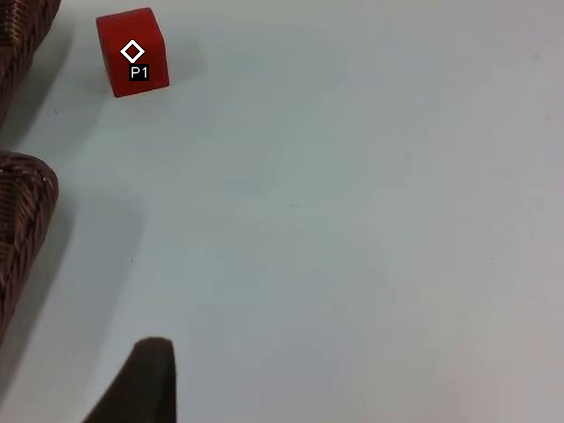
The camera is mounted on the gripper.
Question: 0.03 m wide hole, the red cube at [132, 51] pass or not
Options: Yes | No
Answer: No

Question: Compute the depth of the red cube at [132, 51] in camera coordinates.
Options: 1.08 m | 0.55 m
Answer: 0.55 m

